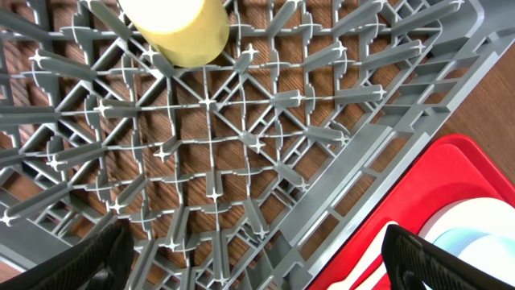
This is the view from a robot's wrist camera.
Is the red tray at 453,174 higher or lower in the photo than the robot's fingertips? Higher.
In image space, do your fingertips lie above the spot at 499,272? Yes.
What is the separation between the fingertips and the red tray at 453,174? 0.379 meters.
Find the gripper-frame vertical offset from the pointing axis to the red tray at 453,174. 0.122 meters down.
